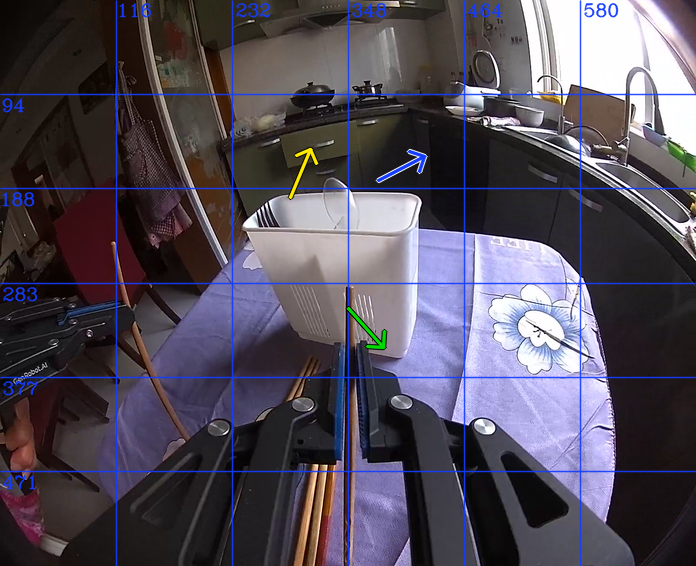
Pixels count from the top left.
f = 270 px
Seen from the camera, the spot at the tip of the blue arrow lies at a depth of 1.57 m.
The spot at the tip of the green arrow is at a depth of 0.27 m.
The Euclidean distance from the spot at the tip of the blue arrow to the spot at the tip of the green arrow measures 1.67 m.
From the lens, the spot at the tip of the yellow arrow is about 1.53 m away.
